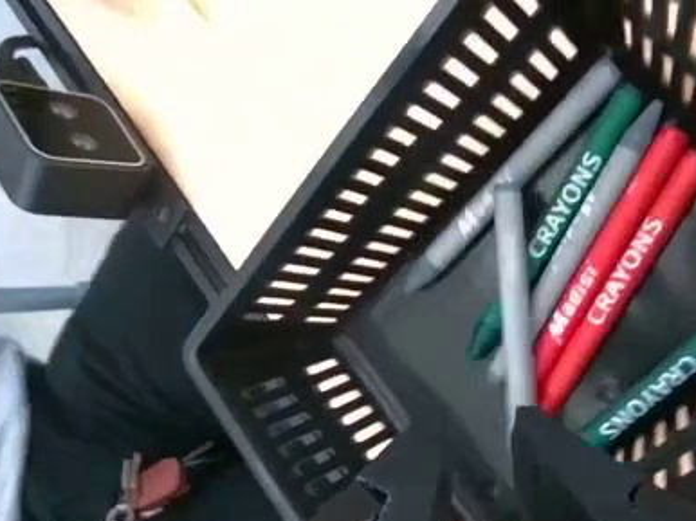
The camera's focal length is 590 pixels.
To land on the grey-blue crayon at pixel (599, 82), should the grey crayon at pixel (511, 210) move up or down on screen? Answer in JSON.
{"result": "up"}

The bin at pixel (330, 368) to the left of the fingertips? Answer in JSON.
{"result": true}

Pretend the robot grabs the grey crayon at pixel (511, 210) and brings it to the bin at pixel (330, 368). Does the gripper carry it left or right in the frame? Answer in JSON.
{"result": "left"}

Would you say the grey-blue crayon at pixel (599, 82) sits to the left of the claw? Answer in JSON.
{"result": false}

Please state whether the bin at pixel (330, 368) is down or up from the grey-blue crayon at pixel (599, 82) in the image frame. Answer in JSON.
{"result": "down"}

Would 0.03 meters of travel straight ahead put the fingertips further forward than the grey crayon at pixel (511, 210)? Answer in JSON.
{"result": false}

